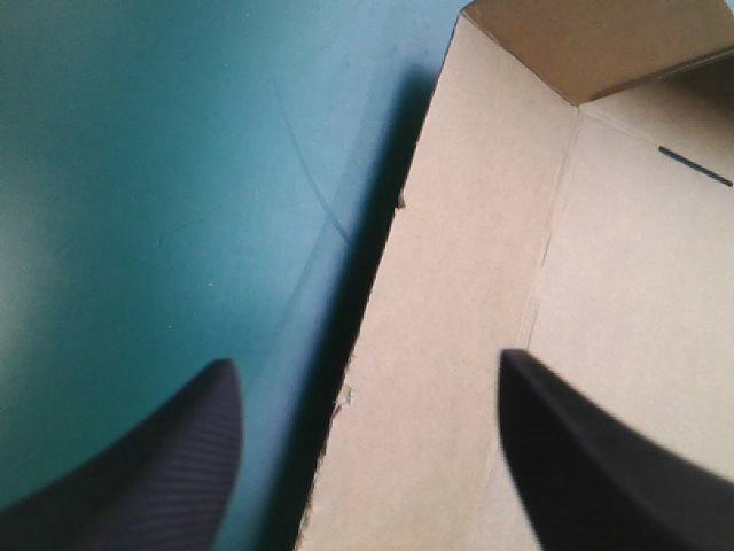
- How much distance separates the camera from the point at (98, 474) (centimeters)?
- Maybe 7.6 cm.
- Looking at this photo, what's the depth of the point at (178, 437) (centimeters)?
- Its depth is about 8.6 cm.
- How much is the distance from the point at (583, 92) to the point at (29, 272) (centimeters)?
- About 27.3 cm apart.
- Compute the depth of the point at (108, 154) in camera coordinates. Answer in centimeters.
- That's 24.1 cm.
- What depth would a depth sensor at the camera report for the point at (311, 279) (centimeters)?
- The camera is 26.4 cm from the point at (311, 279).
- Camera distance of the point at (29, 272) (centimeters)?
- Looks like 22.9 cm.
